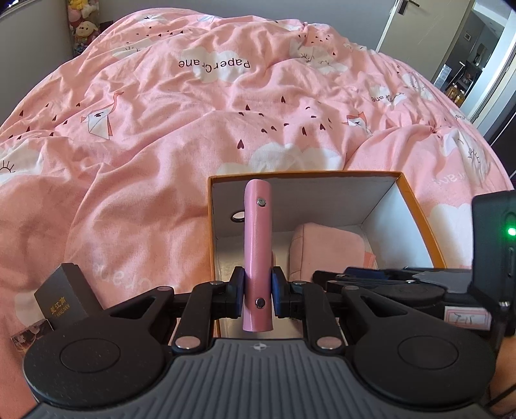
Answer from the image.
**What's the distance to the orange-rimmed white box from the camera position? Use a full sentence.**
In this image, the depth of the orange-rimmed white box is roughly 8.4 inches.

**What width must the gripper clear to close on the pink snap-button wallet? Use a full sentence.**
Measured across, the pink snap-button wallet comes to 0.6 inches.

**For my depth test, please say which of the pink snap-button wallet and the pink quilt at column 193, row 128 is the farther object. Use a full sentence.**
Ranking the pink snap-button wallet and the pink quilt by depth, the farther comes out as the pink quilt.

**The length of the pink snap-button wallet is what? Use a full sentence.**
A ruler laid along the pink snap-button wallet would read about 3.6 inches.

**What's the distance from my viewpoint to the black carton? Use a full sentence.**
From where the picture was taken, the black carton is about 6.9 inches away.

